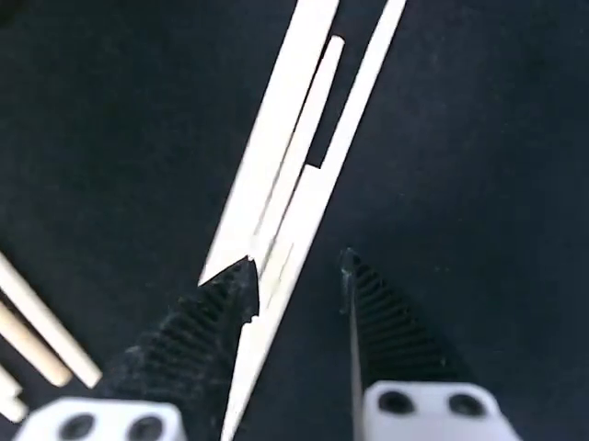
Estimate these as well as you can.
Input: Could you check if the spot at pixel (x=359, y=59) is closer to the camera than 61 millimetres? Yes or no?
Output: No.
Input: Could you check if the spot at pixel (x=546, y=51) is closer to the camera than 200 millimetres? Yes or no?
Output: Yes.
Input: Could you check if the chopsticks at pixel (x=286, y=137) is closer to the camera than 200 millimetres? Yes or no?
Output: Yes.
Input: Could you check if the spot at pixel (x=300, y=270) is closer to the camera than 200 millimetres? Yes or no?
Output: Yes.
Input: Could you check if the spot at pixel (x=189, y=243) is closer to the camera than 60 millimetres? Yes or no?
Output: No.
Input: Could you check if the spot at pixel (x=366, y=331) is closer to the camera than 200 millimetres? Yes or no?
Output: Yes.
